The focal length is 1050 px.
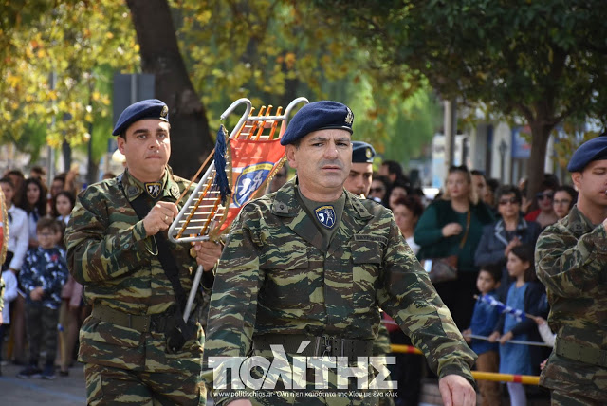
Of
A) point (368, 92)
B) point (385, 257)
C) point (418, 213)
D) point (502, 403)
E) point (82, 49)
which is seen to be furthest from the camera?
point (368, 92)

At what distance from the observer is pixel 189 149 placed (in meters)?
11.1

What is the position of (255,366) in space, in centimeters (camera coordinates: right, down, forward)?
(-19, 64, 407)

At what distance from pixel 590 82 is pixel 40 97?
10.3 meters

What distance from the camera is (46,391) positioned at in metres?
10.8

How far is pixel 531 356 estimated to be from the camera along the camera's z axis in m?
8.55

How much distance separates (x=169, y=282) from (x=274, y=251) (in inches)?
64.1

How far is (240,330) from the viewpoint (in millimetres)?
3887

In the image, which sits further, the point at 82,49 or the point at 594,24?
the point at 82,49

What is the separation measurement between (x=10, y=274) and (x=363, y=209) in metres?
8.36

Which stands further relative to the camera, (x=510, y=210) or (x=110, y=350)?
(x=510, y=210)

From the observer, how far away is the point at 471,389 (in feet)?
12.3

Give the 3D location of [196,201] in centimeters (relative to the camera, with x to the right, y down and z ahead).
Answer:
(-52, -1, 512)

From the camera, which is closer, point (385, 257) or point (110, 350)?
point (385, 257)

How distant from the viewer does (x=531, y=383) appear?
26.8 ft

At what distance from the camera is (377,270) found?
425cm

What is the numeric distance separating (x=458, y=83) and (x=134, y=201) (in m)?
7.56

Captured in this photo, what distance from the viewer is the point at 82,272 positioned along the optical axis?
5473 millimetres

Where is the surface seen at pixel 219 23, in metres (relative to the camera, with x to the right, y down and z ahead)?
(-1.27, -2.71, 15.80)

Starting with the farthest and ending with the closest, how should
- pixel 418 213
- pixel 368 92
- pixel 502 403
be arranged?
pixel 368 92 > pixel 418 213 > pixel 502 403

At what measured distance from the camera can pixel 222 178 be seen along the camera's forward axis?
4.99m

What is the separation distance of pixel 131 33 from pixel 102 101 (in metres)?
3.14

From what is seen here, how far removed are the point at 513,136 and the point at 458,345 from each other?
32476 millimetres
